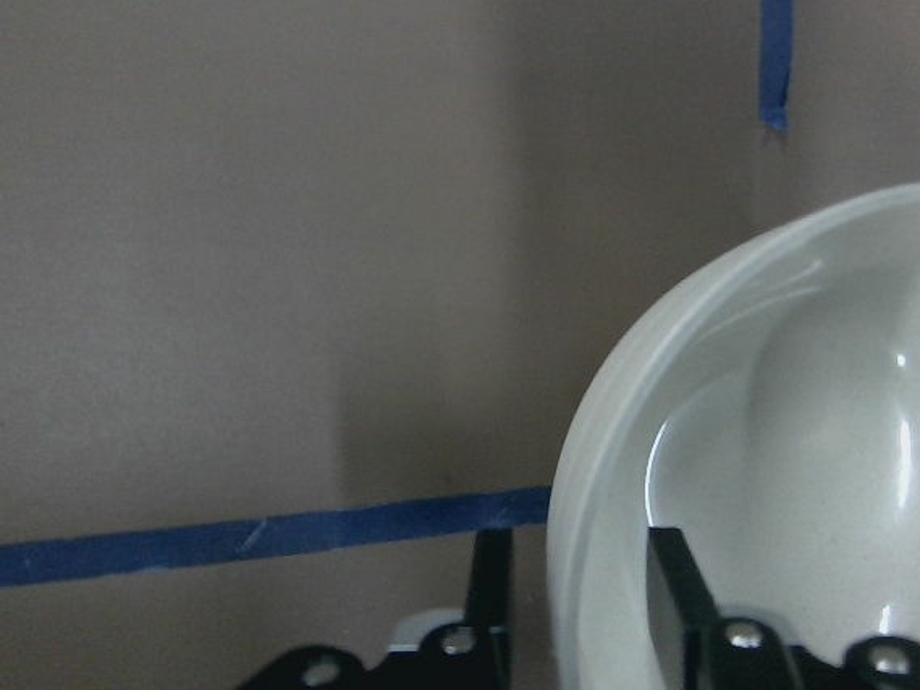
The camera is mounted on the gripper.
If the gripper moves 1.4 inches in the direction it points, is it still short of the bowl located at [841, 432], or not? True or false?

True

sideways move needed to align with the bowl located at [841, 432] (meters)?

Right 0.076 meters

